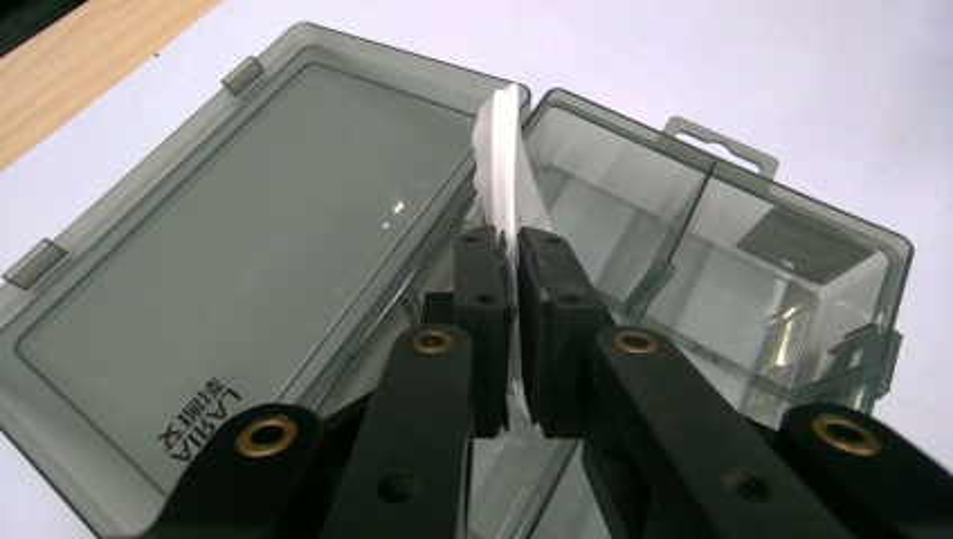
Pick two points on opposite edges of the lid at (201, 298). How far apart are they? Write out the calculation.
Actual size ≈ 21.3 cm
Edge pixels: (28, 453), (459, 69)
Size in the image = √((459 − 28)² + (453 − 69)²) = 577 px
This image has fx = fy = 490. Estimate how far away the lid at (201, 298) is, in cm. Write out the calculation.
Distance = focal length × actual size ÷ size in the image = 490 × 21.3 ÷ 577 = 18.1 cm
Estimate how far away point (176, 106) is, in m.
0.230
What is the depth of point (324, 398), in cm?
17.0
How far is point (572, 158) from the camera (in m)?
0.203
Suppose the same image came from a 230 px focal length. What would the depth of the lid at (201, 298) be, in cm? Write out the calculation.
Distance = focal length × actual size ÷ size in the image = 230 × 21.3 ÷ 577 = 8.5 cm
